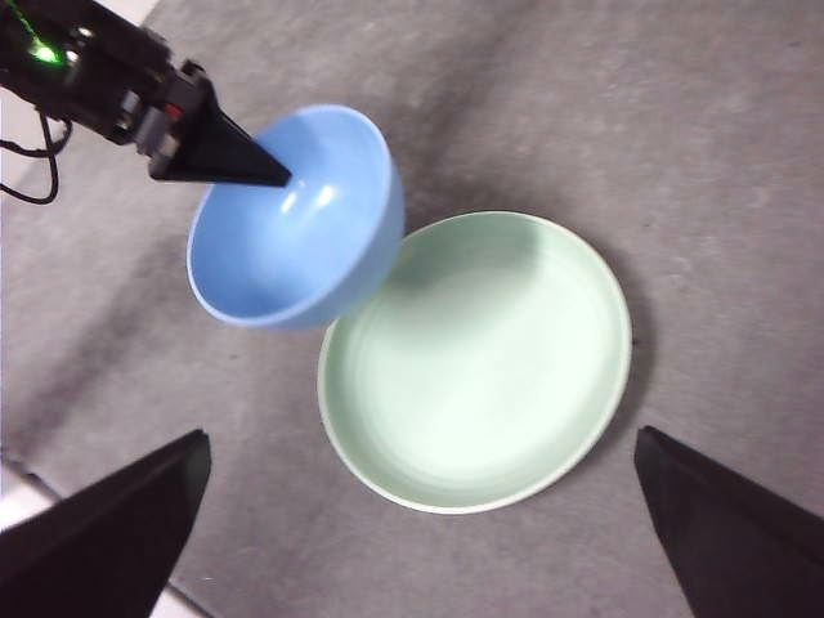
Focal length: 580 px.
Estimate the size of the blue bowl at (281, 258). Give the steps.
Real span ≈ 13.9 cm
Opposite edges: (221, 318), (383, 139)
Span in pixels = √((383 − 221)² + (318 − 139)²) = 241 px
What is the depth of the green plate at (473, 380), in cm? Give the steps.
Real span ≈ 19.6 cm
Opposite edges: (373, 489), (584, 242)
Span in pixels = √((584 − 373)² + (489 − 242)²) = 325 px
Distance from the camera = focal length × real span ÷ span in pixels = 580 × 19.6 ÷ 325 = 35.0 cm
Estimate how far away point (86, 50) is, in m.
0.301
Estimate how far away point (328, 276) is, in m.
0.380
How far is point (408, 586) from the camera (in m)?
0.331
